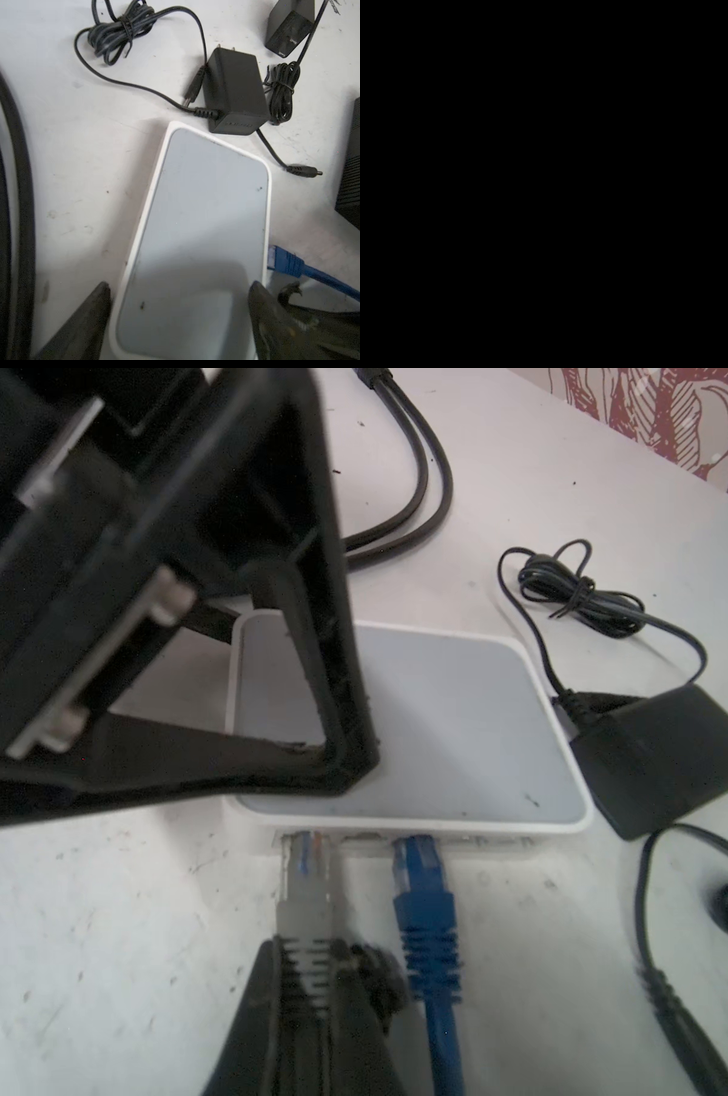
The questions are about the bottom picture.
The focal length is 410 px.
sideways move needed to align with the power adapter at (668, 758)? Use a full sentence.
Measured sideways from the fingers, the position of the power adapter at (668, 758) is 4.5 inches to the right.

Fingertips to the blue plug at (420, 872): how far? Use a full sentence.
The blue plug at (420, 872) lies roughly 1.4 inches from the fingertips.

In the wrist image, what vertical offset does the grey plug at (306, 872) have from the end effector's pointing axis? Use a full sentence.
The tool-frame vertical offset from the gripper line to the grey plug at (306, 872) comes out to 0.6 inches up.

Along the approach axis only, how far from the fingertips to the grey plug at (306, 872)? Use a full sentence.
The fingertips would draw even with the grey plug at (306, 872) after a forward move of 0.4 inches.

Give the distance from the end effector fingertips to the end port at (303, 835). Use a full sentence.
Distance from the claw tips to the end port at (303, 835) is estimated at 1.0 inches.

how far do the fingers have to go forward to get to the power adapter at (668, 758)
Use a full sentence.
Measured along the approach axis, the fingertips are short of the power adapter at (668, 758) by 1.8 inches.

